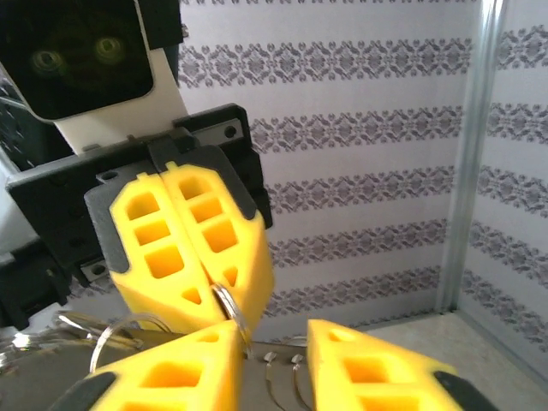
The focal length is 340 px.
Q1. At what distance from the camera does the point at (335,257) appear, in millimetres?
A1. About 806 millimetres from the camera.

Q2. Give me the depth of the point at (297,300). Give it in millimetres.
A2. It's roughly 825 millimetres from the lens.

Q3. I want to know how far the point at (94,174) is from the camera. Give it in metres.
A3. Approximately 0.133 metres.

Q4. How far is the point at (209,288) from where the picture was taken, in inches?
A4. Around 3.9 inches.

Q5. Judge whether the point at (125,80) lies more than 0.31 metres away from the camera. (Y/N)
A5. N

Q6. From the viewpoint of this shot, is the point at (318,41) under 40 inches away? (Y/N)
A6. Y

